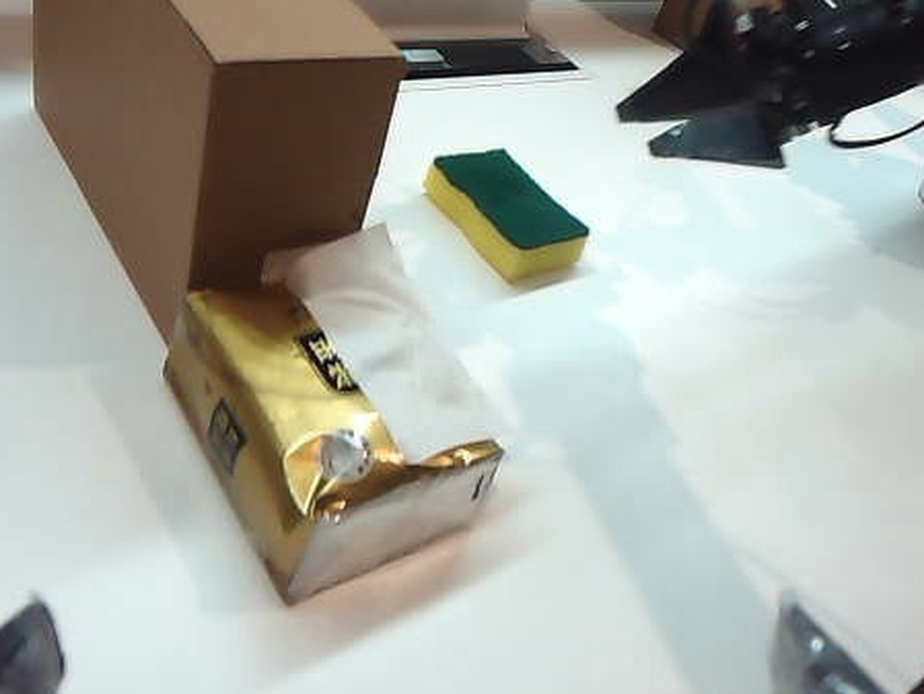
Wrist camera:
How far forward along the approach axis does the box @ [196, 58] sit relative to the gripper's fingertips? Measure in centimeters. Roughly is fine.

Around 31 cm.

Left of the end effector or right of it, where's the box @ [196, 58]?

Left.

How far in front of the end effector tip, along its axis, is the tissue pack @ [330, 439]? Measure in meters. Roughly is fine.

Around 0.24 m.

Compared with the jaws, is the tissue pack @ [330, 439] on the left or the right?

Left.

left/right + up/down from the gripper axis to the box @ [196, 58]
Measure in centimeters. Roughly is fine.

Left by 12 cm, then down by 3 cm.

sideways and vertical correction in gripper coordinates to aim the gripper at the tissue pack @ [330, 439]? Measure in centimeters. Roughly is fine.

Left by 6 cm, then down by 17 cm.

